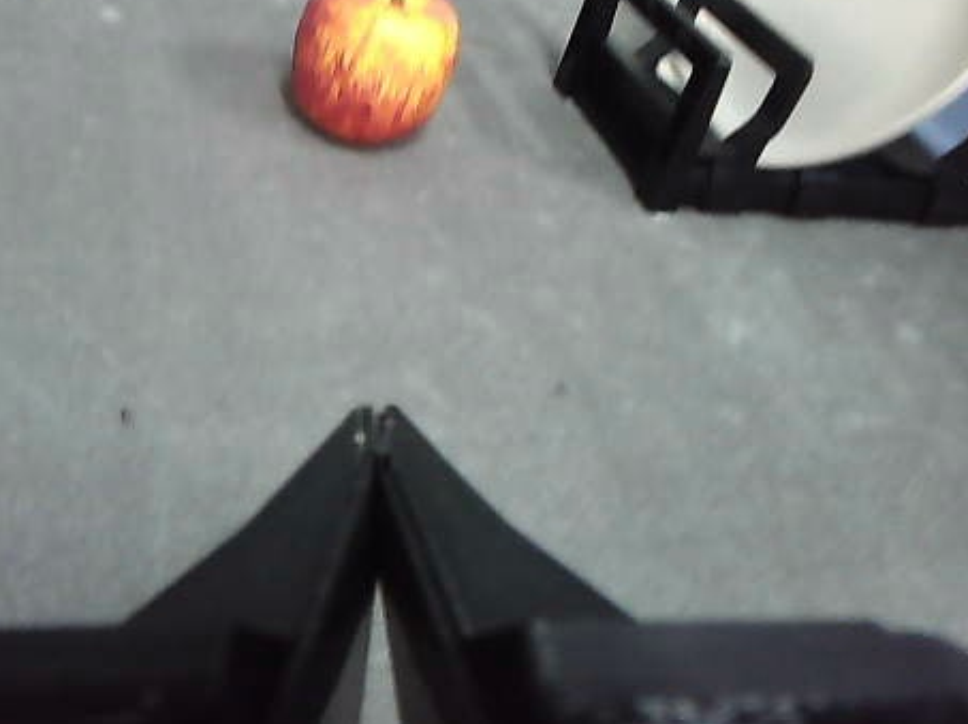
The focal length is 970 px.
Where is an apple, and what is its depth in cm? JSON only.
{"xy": [375, 48], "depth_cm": 39.3}
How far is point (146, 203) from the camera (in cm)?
36.3
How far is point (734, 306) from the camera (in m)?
0.398
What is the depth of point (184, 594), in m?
0.083
